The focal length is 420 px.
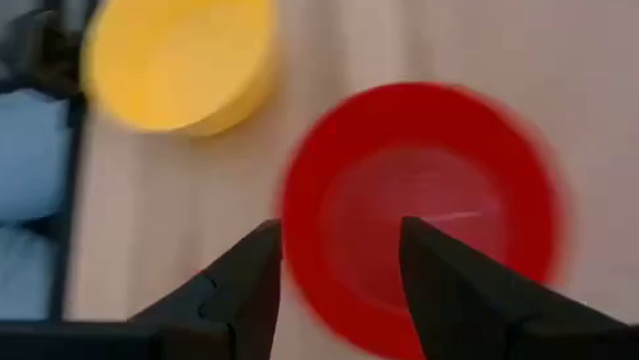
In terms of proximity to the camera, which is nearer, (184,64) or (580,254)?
(580,254)

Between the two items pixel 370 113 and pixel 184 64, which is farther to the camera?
pixel 184 64

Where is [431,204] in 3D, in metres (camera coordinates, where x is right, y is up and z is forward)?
(0.058, -0.013, 0.224)

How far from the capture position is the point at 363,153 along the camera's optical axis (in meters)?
0.23

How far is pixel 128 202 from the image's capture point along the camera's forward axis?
0.27 metres

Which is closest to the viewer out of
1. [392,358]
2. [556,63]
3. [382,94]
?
[392,358]

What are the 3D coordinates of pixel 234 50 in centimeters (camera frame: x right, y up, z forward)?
(-5.6, 8.5, 27.1)

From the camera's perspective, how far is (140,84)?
0.27 meters

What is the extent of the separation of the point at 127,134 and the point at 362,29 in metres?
0.17

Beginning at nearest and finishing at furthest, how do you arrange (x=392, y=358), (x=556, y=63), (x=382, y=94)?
(x=392, y=358) → (x=382, y=94) → (x=556, y=63)

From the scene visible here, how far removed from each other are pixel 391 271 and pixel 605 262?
0.10 meters

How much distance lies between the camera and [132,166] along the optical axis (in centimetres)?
27.9

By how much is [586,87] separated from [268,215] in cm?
18.2

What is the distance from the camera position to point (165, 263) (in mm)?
256

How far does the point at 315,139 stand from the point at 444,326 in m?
0.14

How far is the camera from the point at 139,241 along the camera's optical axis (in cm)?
26.4

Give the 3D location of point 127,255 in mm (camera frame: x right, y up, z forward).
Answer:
(-122, -48, 264)

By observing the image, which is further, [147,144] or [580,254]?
[147,144]

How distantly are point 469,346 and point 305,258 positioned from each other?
13.8 cm

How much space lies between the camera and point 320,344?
0.22m

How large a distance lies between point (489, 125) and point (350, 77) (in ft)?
0.30

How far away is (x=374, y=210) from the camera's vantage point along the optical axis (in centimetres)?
23.1

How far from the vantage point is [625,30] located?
0.22 metres
